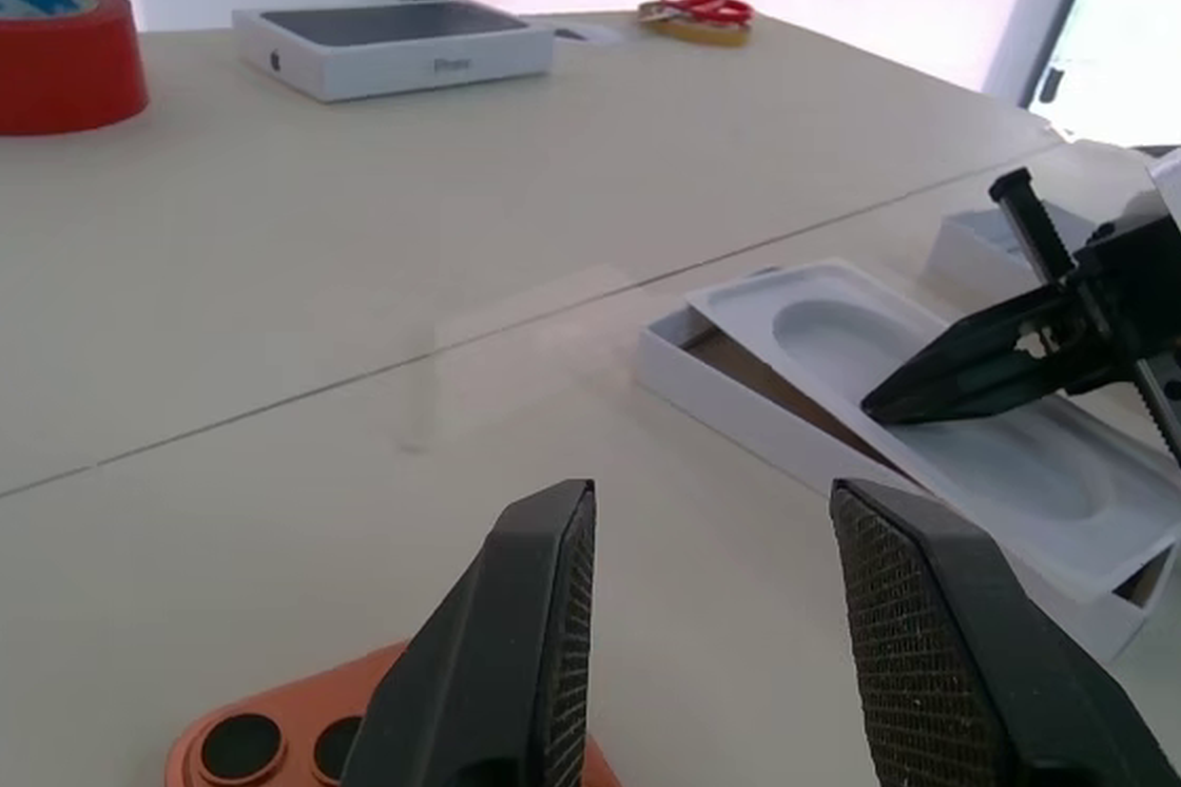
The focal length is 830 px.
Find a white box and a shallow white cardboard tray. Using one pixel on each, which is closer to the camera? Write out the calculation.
White box: pixel (386, 51), depth ~ 49.3 cm
Shallow white cardboard tray: pixel (1055, 484), depth ~ 27.1 cm
Compare the depths: 27.1 < 49.3
Answer: shallow white cardboard tray
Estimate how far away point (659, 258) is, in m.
0.39
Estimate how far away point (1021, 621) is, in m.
0.07
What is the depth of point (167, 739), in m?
0.17
